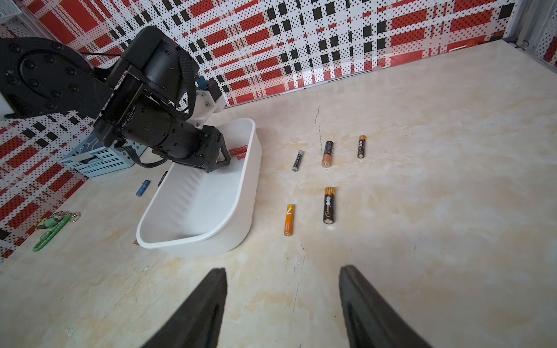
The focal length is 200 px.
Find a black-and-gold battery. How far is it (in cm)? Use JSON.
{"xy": [329, 190], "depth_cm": 28.1}
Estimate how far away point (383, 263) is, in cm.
20.9
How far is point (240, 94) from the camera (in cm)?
67.4
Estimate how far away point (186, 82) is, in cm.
25.9
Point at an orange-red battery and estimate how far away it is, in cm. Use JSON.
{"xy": [289, 222], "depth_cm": 27.0}
